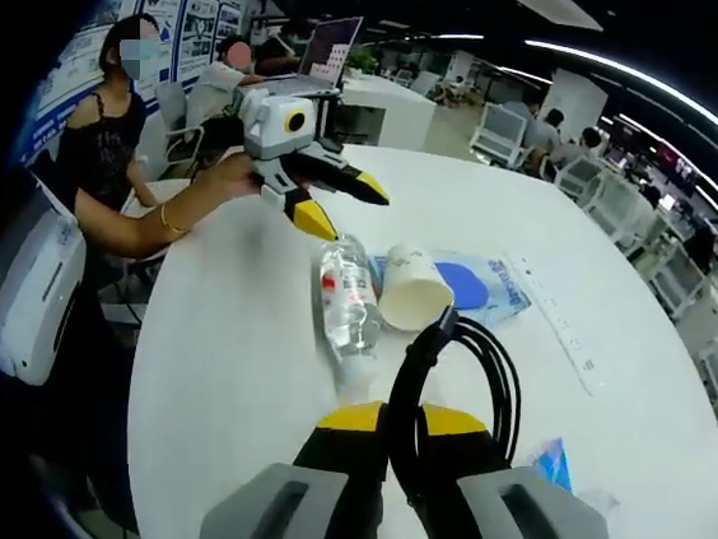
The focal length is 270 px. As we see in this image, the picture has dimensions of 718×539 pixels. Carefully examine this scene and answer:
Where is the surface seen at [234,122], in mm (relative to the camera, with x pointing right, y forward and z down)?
(-851, 1472, -968)

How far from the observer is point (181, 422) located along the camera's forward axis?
195mm

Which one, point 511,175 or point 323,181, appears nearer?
point 323,181

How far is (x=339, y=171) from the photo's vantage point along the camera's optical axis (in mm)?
311

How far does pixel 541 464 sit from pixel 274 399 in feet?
0.849

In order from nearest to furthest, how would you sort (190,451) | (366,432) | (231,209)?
1. (366,432)
2. (190,451)
3. (231,209)

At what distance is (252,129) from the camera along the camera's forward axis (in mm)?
252

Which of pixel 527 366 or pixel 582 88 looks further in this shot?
pixel 582 88

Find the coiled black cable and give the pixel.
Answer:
(469,363)

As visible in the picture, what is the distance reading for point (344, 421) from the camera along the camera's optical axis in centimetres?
9.1

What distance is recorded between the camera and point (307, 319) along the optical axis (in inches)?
12.07

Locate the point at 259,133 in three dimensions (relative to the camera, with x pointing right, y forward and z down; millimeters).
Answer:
(-111, 251, -146)

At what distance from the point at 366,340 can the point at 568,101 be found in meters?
5.304

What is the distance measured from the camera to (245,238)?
1.280 ft

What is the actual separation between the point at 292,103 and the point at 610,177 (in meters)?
2.706

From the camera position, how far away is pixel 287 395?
0.239 meters

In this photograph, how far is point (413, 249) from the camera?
29.8 cm

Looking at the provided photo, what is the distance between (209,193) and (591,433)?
61.7 cm
